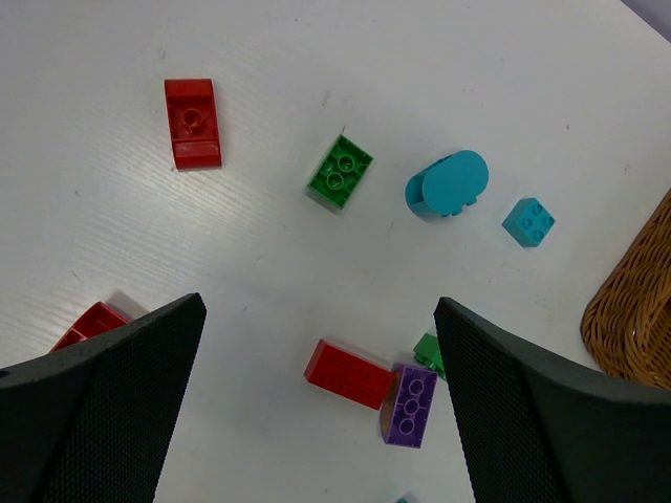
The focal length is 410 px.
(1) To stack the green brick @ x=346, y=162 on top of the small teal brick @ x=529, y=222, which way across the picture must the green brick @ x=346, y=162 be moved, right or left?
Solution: Right.
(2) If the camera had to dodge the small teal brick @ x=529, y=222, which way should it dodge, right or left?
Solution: Left.
